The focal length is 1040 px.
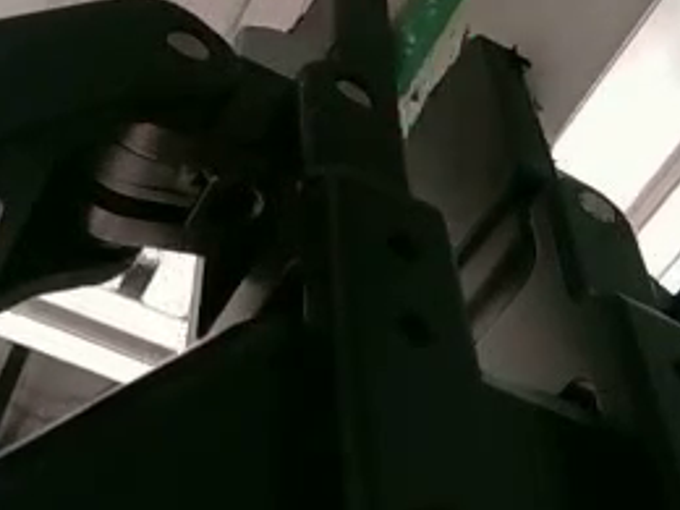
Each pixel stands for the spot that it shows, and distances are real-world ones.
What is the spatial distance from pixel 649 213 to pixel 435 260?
222 mm

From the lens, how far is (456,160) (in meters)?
0.141

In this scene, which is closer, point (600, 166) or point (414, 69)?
point (414, 69)

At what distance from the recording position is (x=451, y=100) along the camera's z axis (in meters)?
0.150

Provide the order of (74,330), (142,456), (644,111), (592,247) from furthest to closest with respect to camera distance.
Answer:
(74,330), (644,111), (592,247), (142,456)

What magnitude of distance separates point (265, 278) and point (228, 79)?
0.023 m

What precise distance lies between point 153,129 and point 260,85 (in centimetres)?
1.7

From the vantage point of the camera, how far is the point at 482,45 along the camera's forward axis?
0.494 ft

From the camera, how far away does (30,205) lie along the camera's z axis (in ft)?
0.322

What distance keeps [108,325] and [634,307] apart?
0.259 m

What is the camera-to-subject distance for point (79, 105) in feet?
0.316

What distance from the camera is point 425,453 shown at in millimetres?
75

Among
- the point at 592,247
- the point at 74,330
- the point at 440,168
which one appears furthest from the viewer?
the point at 74,330

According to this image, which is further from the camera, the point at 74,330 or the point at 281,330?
the point at 74,330

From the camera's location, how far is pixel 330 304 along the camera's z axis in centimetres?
8.5

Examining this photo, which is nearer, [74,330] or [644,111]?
[644,111]

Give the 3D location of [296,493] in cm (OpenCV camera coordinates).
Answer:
(-0.3, 1.7, 7.7)

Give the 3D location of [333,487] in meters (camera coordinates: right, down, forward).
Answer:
(0.000, 0.015, 0.072)

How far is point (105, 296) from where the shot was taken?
330 millimetres

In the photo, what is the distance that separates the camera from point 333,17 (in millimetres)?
135

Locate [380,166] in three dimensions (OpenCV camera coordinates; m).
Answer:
(0.004, -0.009, 0.109)

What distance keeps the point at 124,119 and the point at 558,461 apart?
52 millimetres

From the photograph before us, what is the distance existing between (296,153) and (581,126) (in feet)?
0.609
